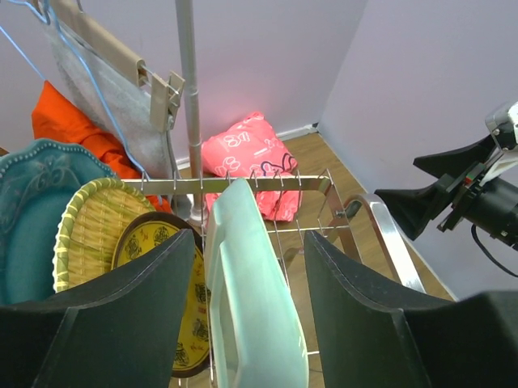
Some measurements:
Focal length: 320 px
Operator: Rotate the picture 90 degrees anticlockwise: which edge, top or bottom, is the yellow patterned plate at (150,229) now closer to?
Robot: Bottom.
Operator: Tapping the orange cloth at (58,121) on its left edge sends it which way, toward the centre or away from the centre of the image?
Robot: Toward the centre.
